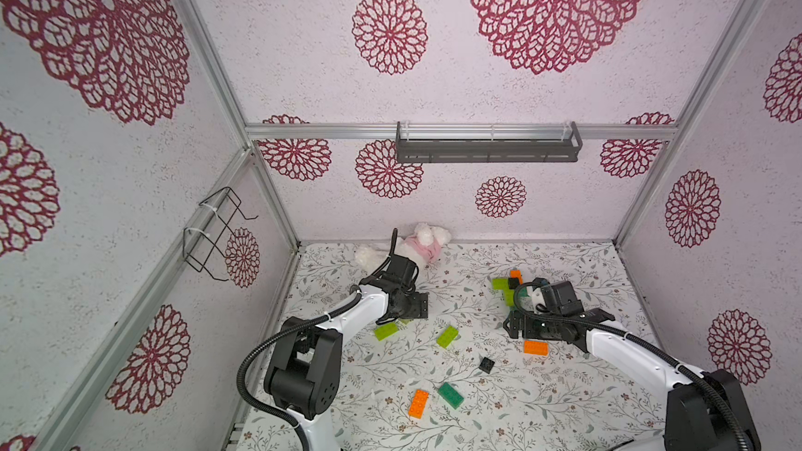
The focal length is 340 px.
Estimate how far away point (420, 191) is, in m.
1.123
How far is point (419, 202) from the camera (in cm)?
115.1
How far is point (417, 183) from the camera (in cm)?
110.3
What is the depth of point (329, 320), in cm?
54.0
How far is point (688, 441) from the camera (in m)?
0.444
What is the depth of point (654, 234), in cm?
109.0
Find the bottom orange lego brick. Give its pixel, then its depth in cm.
(416, 407), 85.6 cm
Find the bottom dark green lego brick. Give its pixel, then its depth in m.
(449, 394), 0.877 m
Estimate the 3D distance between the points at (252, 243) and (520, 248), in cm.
87.0
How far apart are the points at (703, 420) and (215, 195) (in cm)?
102.5
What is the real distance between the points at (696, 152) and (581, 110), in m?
0.324
